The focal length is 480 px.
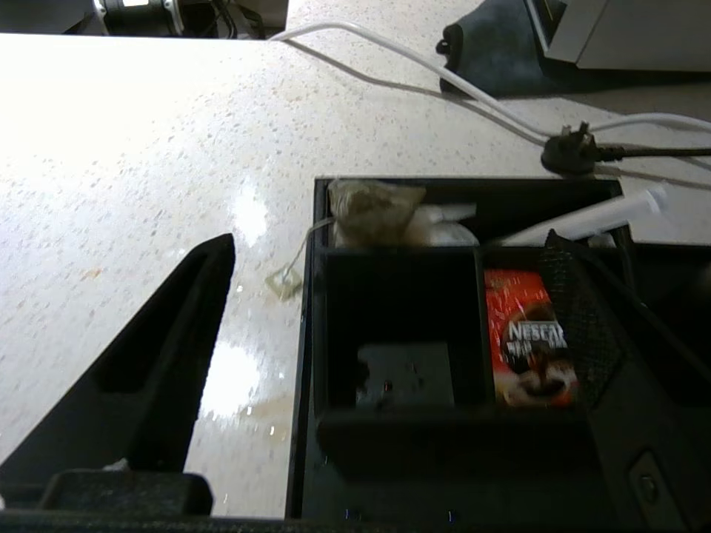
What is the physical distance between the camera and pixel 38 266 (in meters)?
0.32

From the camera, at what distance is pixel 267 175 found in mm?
360

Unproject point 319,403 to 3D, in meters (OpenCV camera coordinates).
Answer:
(-0.017, 0.062, 0.217)

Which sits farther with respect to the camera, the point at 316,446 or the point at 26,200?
the point at 26,200

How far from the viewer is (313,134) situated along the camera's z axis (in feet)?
1.25

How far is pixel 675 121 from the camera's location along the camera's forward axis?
396 millimetres

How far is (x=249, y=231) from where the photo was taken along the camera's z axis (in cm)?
33.6

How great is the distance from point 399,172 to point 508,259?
143mm

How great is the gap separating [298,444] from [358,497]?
0.143 feet

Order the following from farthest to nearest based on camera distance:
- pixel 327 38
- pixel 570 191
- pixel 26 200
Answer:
pixel 327 38, pixel 26 200, pixel 570 191

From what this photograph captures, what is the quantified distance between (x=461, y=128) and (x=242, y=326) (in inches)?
9.35

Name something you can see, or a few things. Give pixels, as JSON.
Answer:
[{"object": "black organizer tray", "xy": [320, 326]}]

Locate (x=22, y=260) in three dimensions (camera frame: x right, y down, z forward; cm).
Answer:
(-22.6, -0.4, 31.8)

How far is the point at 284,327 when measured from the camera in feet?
1.00

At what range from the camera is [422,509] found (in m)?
0.26

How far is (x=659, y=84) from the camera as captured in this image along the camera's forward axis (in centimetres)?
42.4

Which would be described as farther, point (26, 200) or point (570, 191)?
point (26, 200)

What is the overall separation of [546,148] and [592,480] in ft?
0.78
